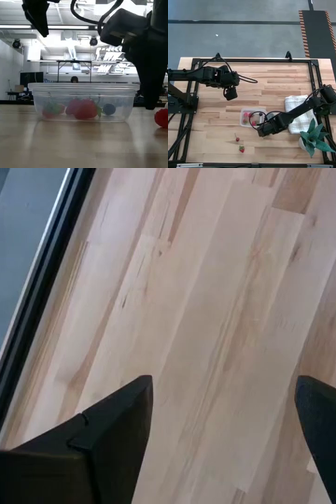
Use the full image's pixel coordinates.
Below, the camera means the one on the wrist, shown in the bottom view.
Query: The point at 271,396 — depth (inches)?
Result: 12.0 inches
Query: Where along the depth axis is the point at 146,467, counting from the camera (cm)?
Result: 34.7 centimetres
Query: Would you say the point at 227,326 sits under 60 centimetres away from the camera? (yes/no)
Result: yes
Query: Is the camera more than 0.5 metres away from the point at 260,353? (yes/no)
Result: no
